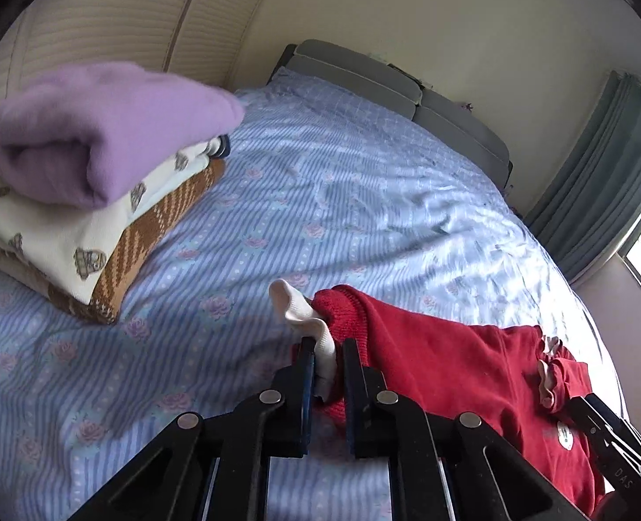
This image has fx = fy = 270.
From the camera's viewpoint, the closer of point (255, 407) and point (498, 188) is point (255, 407).
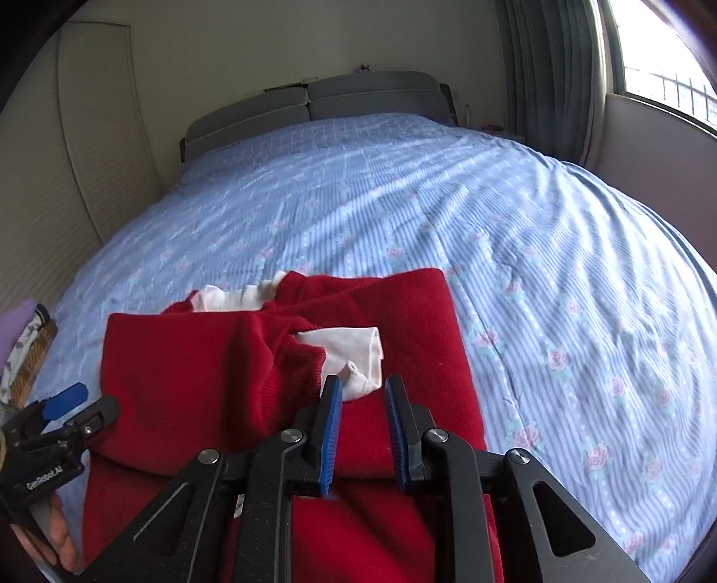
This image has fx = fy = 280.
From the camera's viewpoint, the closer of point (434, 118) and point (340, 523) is point (340, 523).
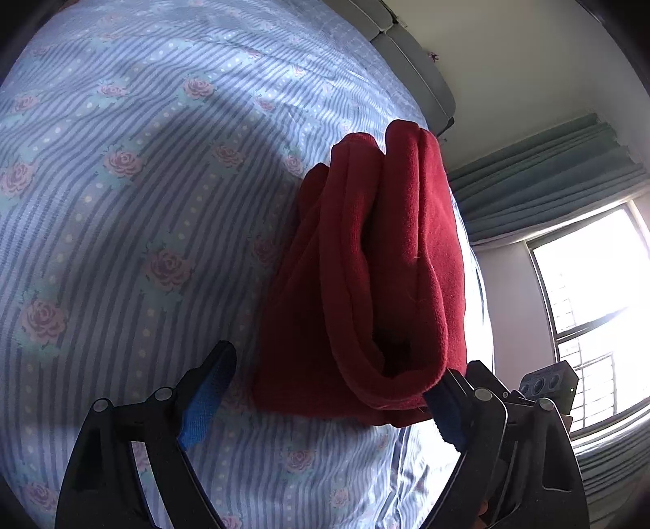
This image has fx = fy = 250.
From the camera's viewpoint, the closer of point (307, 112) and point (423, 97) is point (307, 112).
